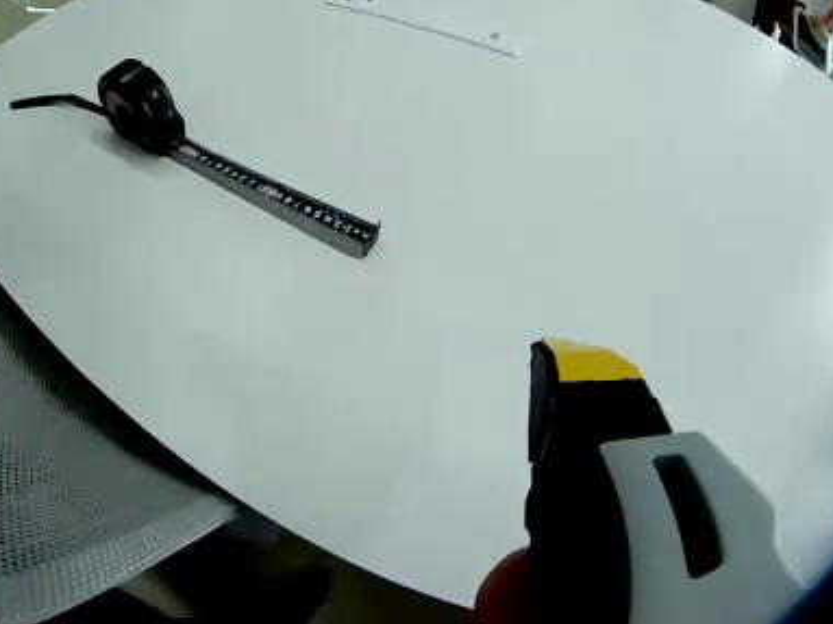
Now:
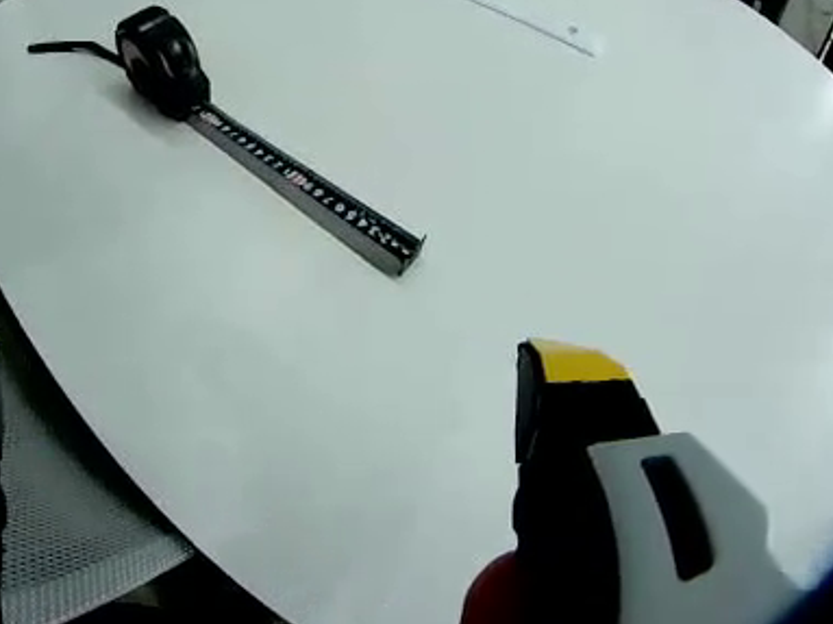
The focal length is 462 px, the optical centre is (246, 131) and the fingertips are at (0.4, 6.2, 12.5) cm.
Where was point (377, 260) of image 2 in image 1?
[343, 246]
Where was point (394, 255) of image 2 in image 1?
[357, 240]
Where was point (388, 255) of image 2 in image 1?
[352, 241]
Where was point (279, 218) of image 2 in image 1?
[257, 227]
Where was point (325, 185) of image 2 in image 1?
[293, 193]
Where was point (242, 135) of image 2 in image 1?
[218, 162]
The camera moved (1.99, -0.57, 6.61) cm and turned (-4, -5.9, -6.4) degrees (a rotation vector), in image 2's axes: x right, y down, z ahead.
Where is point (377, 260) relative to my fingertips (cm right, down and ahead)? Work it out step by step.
In image 1: (343, 246)
Lens distortion: small
With the camera's turn undone = (343, 246) rotated by (4, 5.9, 6.4) degrees = (380, 228)
Disparity in y = 228 − 260 = -32 px
Pixels from centre = 228 − 131 = 97 px
Depth = (focal length × move down − pixels from centre × move ahead) ÷ disparity = (462 × (-0.57) − 97 × 6.61) ÷ (-32) = (-263.34 − 641.17) ÷ (-32) = -904.51 ÷ (-32) = 28.3 cm
Right of the camera ≈ 8.5 cm
Down from the camera ≈ 8.3 cm
Offset = (right, down, depth) − fingertips = (8.5, 8.3, 28.3) − (0.4, 6.2, 12.5) = (8.1, 2.1, 15.8) cm
Between the fingers? no
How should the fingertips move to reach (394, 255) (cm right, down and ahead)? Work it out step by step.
In image 1: (357, 240)
Lens distortion: too large to triangulate
Estimated depth ≈ 27.1 cm
Right of the camera ≈ 9.2 cm
Down from the camera ≈ 7.7 cm
Offset = (right, down, depth) − fingertips = (9.2, 7.7, 27.1) − (0.4, 6.2, 12.5) = (8.8, 1.5, 14.6) cm
Between the fingers? no
